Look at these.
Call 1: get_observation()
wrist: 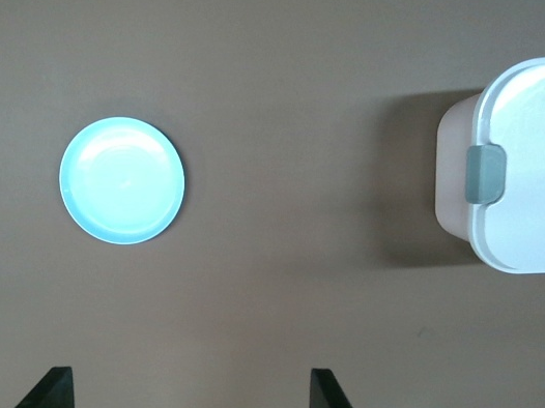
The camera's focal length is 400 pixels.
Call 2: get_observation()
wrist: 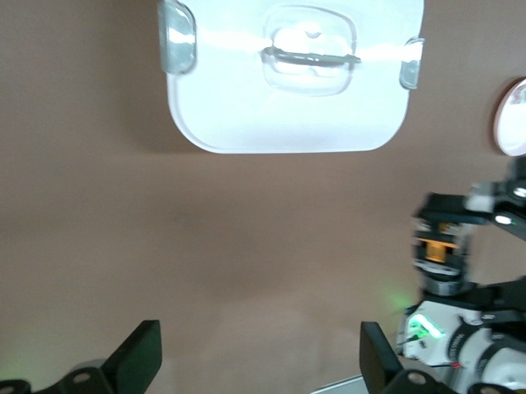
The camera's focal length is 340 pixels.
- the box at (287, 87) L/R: right
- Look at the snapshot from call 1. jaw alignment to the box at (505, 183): right 33 centimetres; up 10 centimetres
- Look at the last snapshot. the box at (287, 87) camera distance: 40 centimetres
